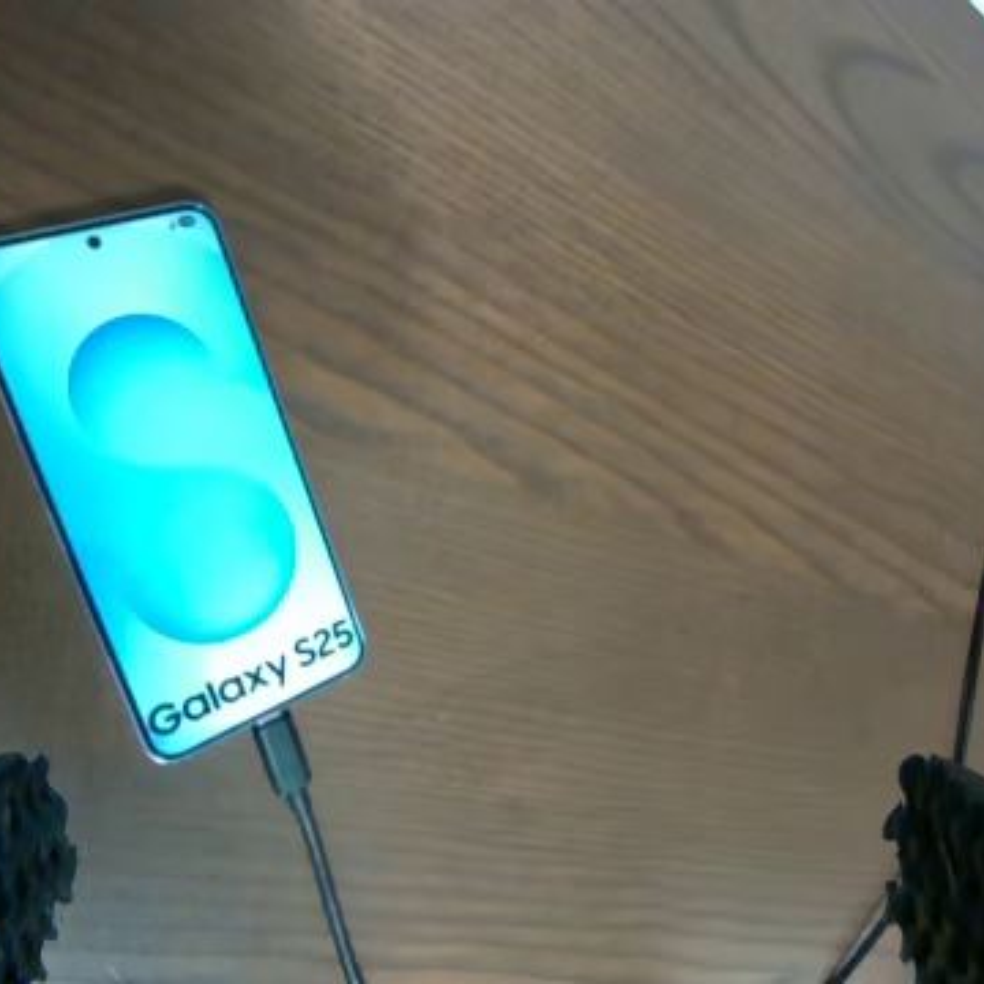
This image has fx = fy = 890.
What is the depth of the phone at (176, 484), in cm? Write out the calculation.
Physical size ≈ 14.4 cm
Opposite edges: (76, 224), (265, 711)
Size in pixels = sqrt((265 - 76)^2 + (711 - 224)^2) = 522 px
Distance = focal length * physical size / size in pixels = 890 * 14.4 / 522 = 24.6 cm
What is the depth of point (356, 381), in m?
0.288
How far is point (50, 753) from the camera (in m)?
0.235
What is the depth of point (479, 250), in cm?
31.7
